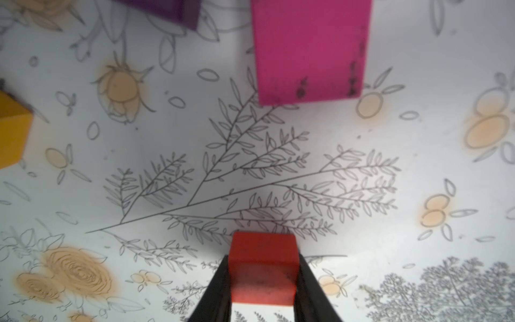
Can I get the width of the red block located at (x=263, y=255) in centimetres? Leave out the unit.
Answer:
3
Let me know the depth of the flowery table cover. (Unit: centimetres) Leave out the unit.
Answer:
8
